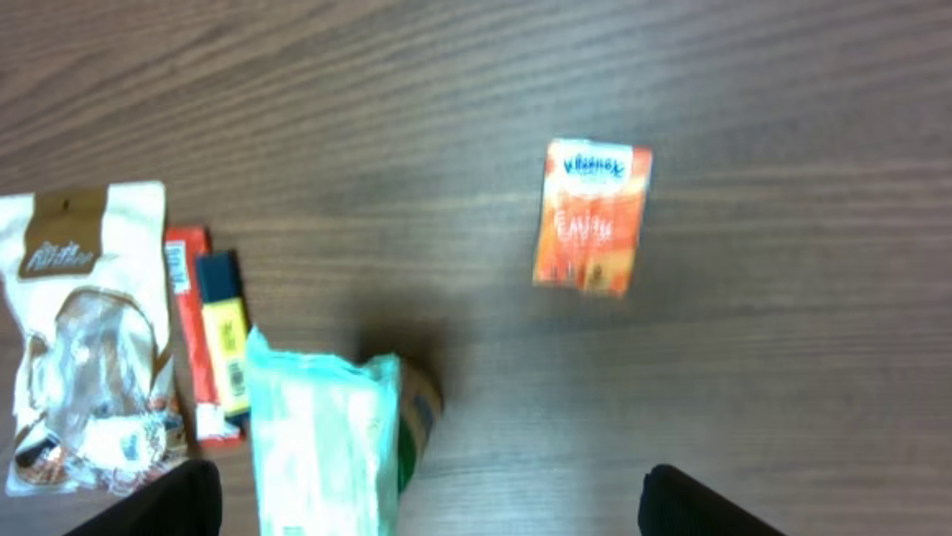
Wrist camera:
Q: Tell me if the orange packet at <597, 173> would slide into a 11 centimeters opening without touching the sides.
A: yep
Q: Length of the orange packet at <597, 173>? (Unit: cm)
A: approximately 7.5 centimeters
